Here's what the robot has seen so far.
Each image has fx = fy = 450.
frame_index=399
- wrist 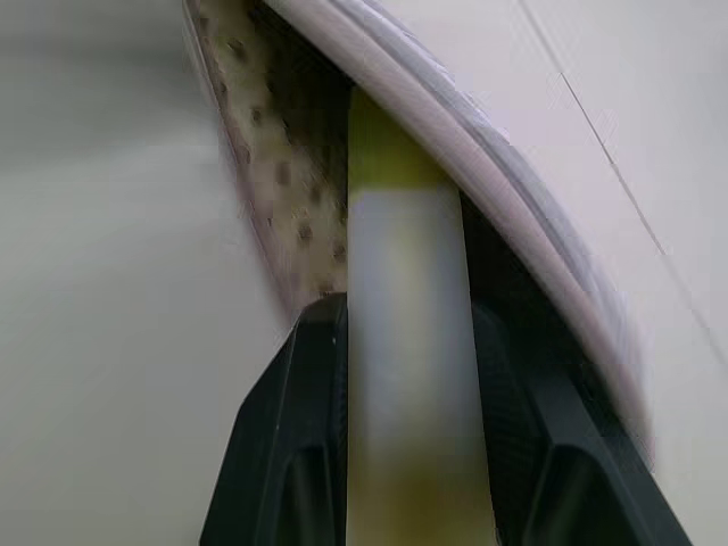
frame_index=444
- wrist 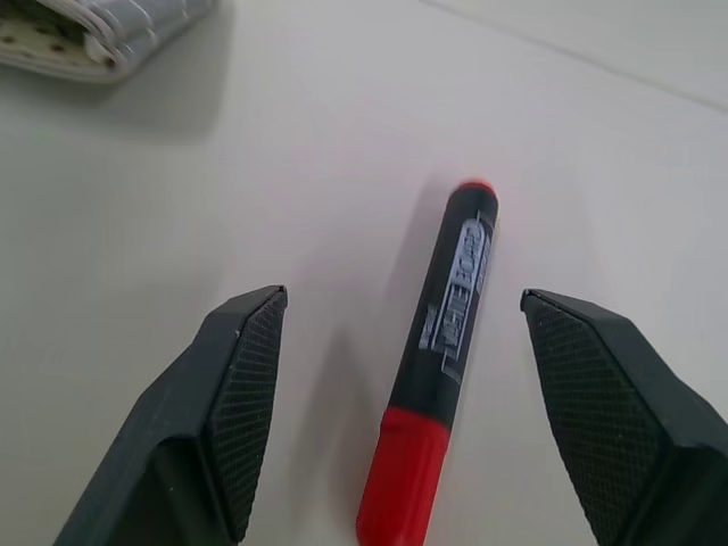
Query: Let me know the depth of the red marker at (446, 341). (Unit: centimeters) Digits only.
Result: 12.4
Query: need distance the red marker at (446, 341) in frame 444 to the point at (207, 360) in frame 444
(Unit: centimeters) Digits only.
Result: 7.4
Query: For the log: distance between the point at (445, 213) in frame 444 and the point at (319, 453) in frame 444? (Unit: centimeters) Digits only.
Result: 8.7
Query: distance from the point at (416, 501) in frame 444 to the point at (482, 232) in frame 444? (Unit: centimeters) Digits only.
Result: 8.4
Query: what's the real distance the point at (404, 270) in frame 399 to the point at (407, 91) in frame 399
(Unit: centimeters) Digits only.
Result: 3.1
